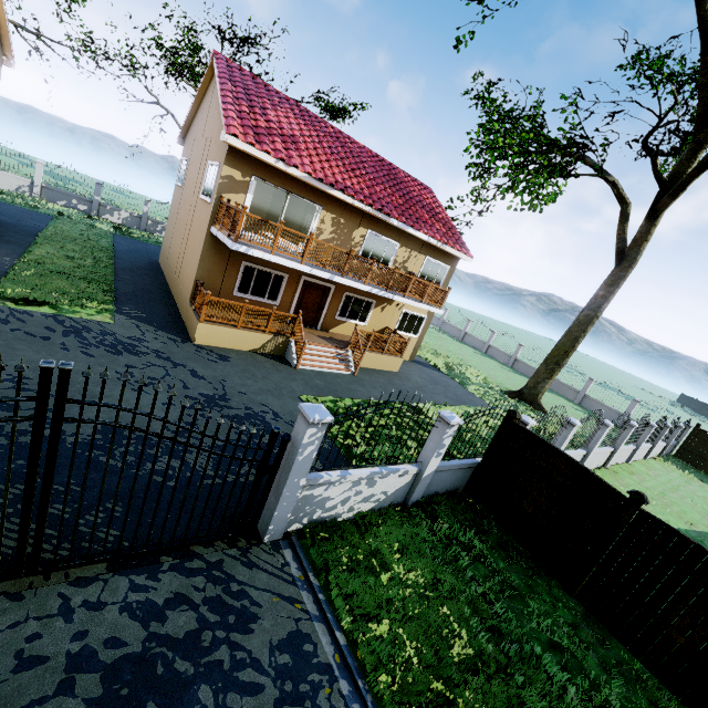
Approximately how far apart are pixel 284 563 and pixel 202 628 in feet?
4.95

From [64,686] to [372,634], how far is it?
11.8ft

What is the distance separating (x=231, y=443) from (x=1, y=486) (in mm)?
3523

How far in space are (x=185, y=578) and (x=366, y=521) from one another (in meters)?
3.41

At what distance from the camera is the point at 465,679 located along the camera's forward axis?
514cm

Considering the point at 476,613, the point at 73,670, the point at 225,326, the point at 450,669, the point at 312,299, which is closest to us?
the point at 73,670

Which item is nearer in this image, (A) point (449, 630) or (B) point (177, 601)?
(B) point (177, 601)

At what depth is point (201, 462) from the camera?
23.4 feet

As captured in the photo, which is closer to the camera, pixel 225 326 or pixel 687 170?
pixel 225 326

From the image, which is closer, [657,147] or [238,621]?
[238,621]

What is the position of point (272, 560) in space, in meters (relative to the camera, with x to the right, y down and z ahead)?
(-1.31, 3.32, 5.70)

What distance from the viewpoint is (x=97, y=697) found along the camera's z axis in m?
3.55

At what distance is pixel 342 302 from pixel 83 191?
3323 centimetres

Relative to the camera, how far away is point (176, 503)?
19.8ft

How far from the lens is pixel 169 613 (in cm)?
446

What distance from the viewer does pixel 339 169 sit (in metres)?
15.0

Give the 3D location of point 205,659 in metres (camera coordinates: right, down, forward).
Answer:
(-1.75, 3.59, 4.16)

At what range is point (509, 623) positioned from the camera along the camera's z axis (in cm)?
605

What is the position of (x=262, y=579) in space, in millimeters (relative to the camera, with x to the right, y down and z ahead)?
(-1377, 3396, 5340)

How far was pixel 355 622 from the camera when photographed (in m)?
5.17

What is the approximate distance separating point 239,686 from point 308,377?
960cm

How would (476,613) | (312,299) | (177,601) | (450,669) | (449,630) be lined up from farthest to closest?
(312,299) > (476,613) > (449,630) > (450,669) > (177,601)

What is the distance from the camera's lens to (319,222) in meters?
14.7
